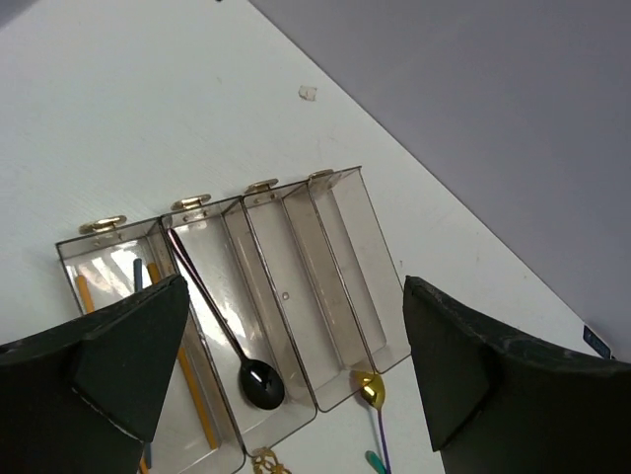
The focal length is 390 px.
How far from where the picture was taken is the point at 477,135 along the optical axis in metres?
0.53

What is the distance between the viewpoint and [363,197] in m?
0.47

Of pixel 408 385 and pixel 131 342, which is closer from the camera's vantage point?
pixel 131 342

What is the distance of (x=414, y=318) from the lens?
0.436ft

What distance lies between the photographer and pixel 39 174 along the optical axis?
34.6cm

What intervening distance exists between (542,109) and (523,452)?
1.644ft

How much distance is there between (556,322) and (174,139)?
73.4cm

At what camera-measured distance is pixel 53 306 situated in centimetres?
33.2

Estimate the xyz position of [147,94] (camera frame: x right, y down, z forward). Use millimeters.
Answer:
(-172, -156, 411)

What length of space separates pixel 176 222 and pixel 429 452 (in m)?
0.43

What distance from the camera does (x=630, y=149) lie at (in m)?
0.46

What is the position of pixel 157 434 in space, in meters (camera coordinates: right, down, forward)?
(-0.138, 0.178, 0.352)

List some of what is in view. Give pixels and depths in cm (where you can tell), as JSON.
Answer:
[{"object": "small white scrap", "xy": [308, 94], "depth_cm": 52.4}, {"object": "gold chopstick", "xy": [194, 394], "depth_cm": 37.3}, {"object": "black spoon", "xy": [258, 383], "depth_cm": 39.0}, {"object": "clear organiser tray", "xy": [335, 257]}]

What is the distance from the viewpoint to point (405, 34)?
0.46 metres

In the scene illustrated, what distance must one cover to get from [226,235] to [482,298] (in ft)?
1.43

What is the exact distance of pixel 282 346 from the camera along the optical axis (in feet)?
1.42

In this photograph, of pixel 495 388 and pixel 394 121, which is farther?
pixel 394 121

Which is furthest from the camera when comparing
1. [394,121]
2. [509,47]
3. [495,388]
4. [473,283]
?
[473,283]
